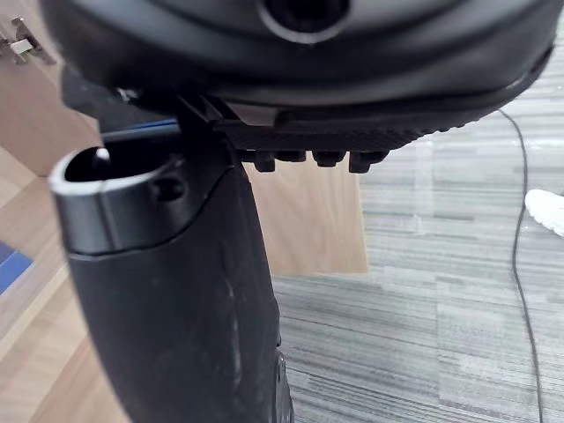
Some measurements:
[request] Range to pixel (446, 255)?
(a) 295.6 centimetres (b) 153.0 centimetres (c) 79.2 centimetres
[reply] c
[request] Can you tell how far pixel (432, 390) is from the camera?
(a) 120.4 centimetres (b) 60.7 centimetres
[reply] b
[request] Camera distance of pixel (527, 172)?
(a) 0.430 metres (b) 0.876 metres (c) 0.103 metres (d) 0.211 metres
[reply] b
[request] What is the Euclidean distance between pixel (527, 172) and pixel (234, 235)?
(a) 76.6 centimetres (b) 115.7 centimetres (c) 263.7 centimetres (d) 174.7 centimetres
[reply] b
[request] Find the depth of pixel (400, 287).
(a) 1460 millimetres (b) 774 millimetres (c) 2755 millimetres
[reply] b
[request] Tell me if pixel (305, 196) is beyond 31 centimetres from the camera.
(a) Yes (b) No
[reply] a
